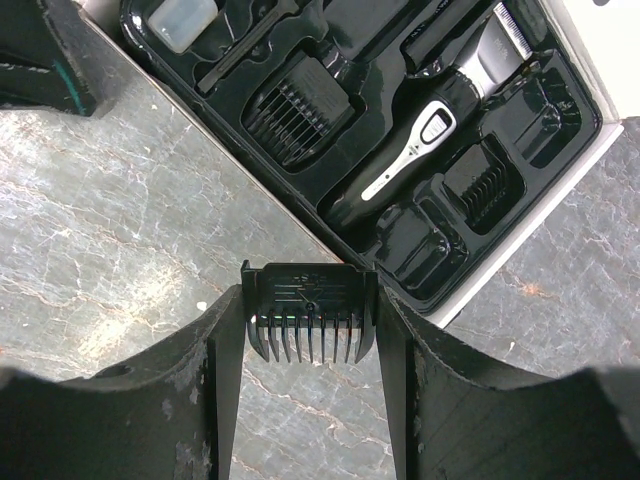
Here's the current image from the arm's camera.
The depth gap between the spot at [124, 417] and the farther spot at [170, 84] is 14.3cm.
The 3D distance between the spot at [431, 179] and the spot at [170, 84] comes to 16.1cm.
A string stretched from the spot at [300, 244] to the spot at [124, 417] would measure 24.0cm.
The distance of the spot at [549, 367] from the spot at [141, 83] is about 43.8cm.
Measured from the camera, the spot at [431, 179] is 25.0cm away.
